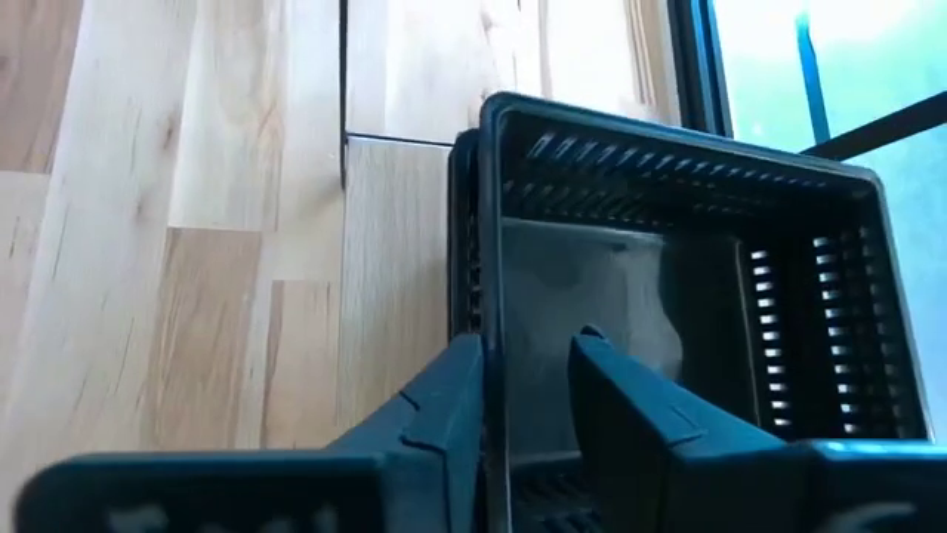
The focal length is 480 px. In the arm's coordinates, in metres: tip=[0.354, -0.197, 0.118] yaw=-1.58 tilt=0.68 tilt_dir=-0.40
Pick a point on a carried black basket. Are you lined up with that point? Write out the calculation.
Carried black basket: at (699, 242)
Going straight down, the gripper lands at: (422, 375)
Offset right in the picture ≈ 0.106 m
Offset up in the picture ≈ 0.056 m
Picture right, in the arm's axes = (cos(yaw), sin(yaw)) = (cos(-1.58), sin(-1.58)) = (-0.009, -1.000)
Picture up, in the arm's axes = (-sin(yaw), cos(yaw)) = (1.000, -0.009)
Move = offset right * picture right + offset up * picture up = 0.106 * (-0.009, -1.000) + 0.056 * (1.000, -0.009) = (0.055, -0.107) m
New position = tip + move = (0.354, -0.197) + (0.055, -0.107) = (0.409, -0.304) m
Distance to move = sqrt(0.055^2 + (-0.107)^2) = 0.120 m
Lined up (within 0.02 m)? 0.120 >= 0.02, so no
